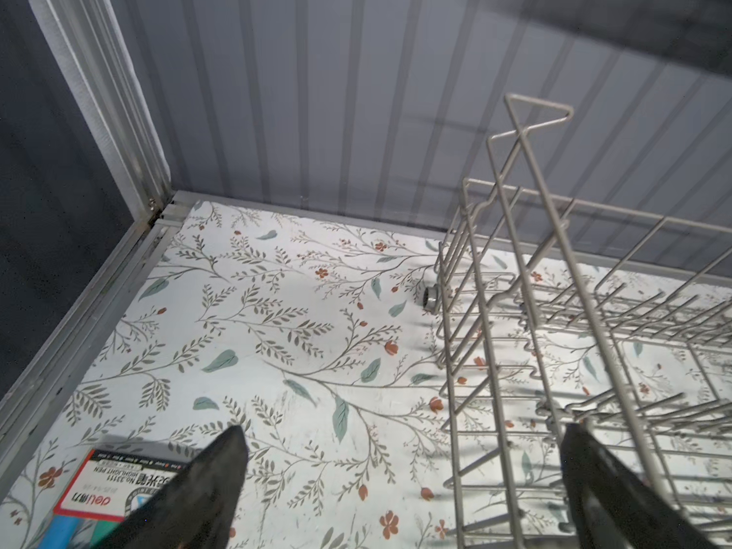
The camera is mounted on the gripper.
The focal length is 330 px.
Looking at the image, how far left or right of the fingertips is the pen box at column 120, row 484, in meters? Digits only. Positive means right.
-0.207

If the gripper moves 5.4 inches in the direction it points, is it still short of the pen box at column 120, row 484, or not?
Nope.

